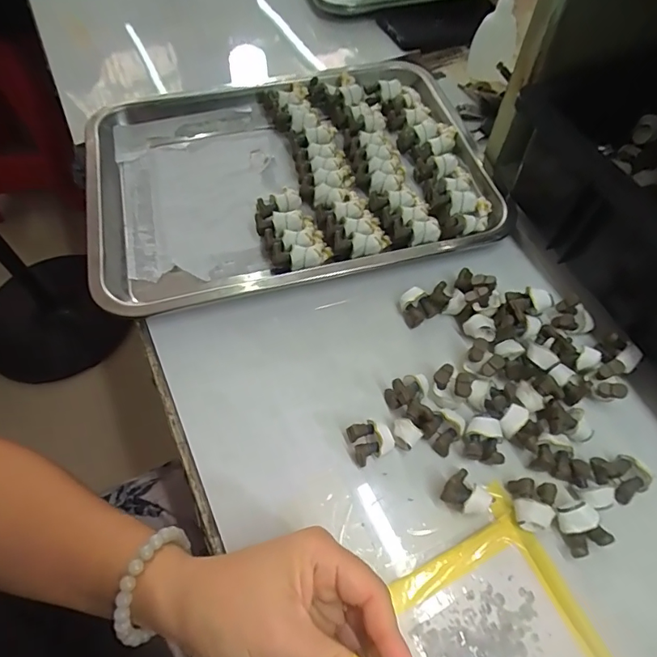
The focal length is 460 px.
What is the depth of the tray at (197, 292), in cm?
43.2
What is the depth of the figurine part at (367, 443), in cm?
30.2
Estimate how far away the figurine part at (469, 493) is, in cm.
28.2
